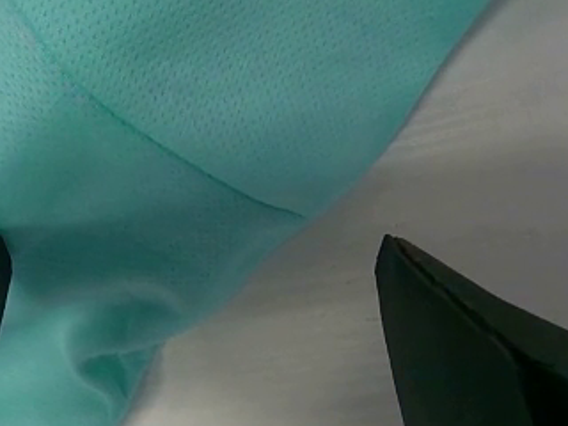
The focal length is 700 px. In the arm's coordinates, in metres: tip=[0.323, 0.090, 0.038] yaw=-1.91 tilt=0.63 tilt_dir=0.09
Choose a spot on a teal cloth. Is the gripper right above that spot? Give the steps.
Teal cloth: pixel (126, 50)
Going straight down, the gripper lands at: (205, 238)
Offset right in the image: about -0.010 m
Offset up in the image: about 0.043 m
Image right, in the arm's axes = (cos(yaw), sin(yaw)) = (cos(-1.91), sin(-1.91)) = (-0.333, -0.943)
Image up, in the arm's axes = (-sin(yaw), cos(yaw)) = (0.943, -0.333)
Move = offset right * image right + offset up * image up = -0.010 * (-0.333, -0.943) + 0.043 * (0.943, -0.333) = (0.044, -0.005) m
Goal = tip + move = (0.323, 0.090) + (0.044, -0.005) = (0.367, 0.085) m
Distance to move = sqrt(0.044^2 + (-0.005)^2) = 0.044 m
Lined up (within 0.02 m)? 0.044 >= 0.02, so no
